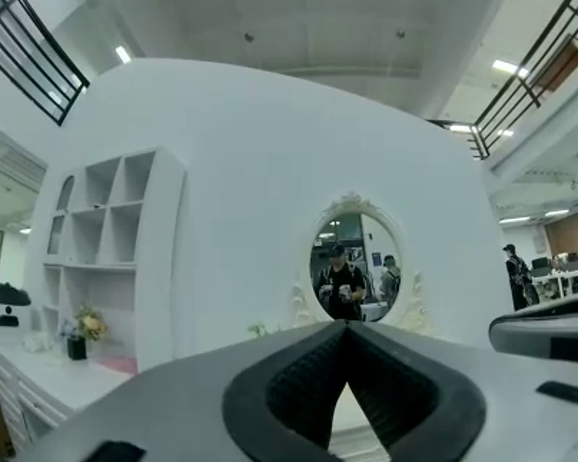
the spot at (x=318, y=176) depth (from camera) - 1.16 meters
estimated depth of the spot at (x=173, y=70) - 1.73 meters
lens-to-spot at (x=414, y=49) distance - 3.31 meters
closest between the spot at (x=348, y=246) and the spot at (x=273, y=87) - the spot at (x=348, y=246)
